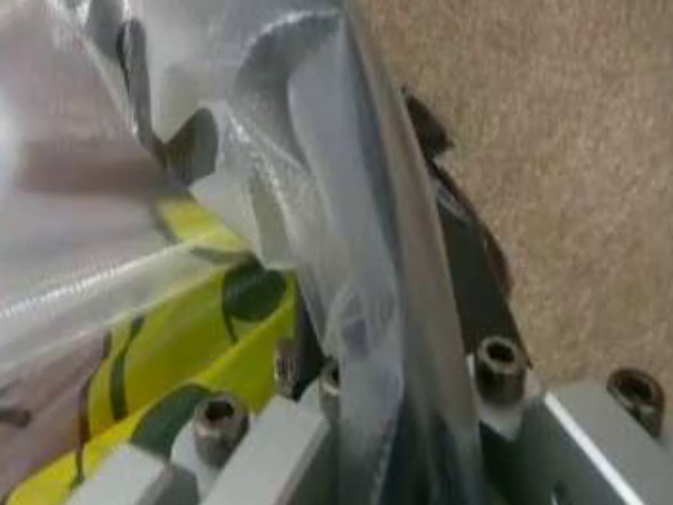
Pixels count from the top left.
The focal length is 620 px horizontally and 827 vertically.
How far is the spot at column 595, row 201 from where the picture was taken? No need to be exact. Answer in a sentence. The depth of the spot at column 595, row 201 is 374 mm.
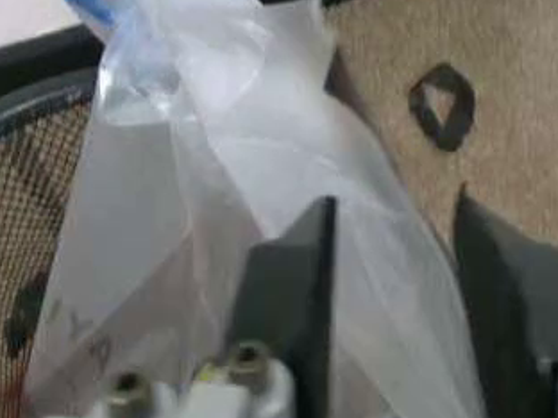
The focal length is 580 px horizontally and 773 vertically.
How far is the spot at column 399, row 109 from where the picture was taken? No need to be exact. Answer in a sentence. The depth of the spot at column 399, row 109 is 533 mm.
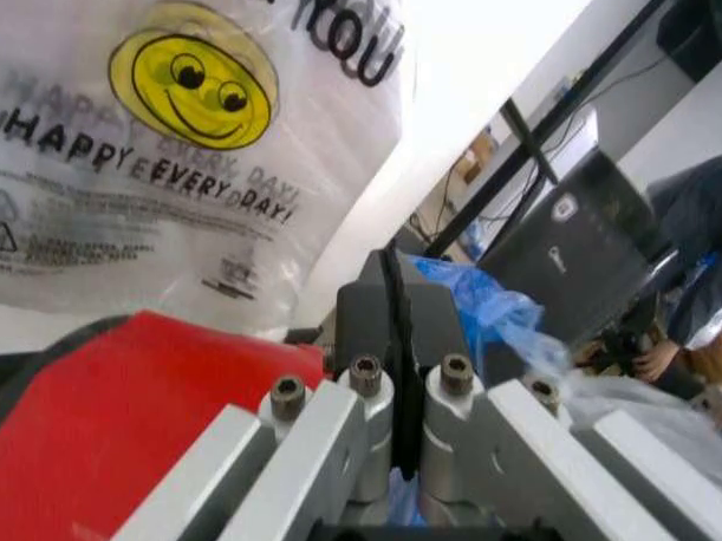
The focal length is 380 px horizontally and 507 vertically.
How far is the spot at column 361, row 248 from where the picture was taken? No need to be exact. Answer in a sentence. The depth of the spot at column 361, row 248 is 710 mm.
